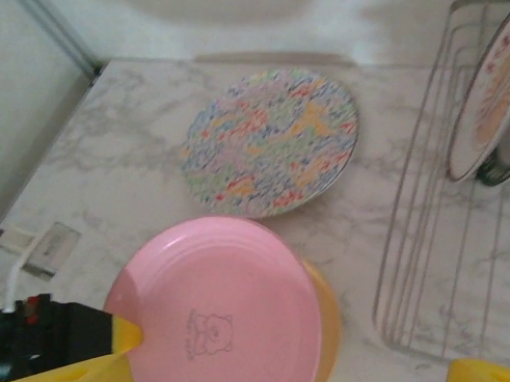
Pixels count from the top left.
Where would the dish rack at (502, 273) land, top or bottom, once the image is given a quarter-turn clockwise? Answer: bottom
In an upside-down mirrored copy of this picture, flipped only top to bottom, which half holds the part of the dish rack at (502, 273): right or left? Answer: right
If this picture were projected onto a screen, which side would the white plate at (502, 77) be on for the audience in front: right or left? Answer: right
